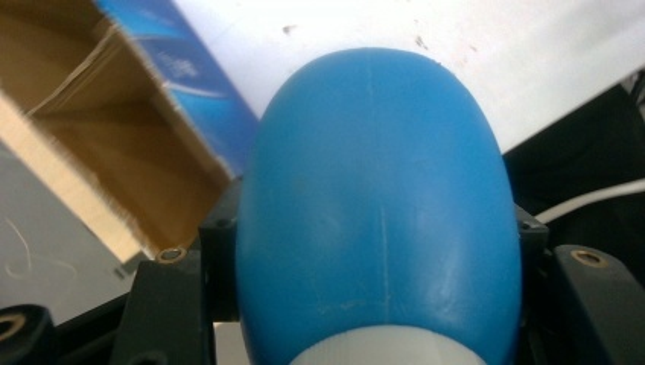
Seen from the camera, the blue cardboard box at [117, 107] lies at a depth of 0.327 m.
